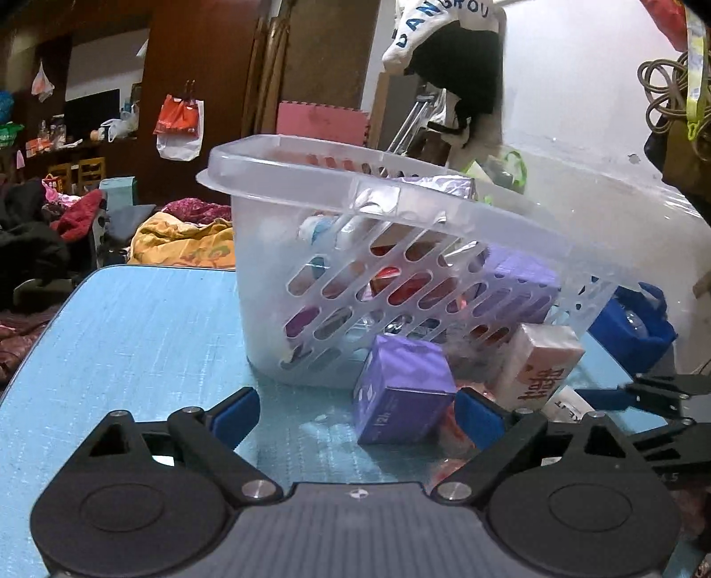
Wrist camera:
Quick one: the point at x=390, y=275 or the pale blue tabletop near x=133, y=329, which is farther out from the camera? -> The pale blue tabletop near x=133, y=329.
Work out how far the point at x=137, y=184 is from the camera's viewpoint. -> ~185.6 centimetres.
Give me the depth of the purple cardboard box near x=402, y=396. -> ~15.0 centimetres.
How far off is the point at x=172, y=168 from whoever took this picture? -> ~187.9 centimetres.
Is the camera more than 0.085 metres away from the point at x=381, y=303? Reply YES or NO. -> YES.
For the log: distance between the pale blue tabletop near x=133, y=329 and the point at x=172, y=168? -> ~226.1 centimetres.
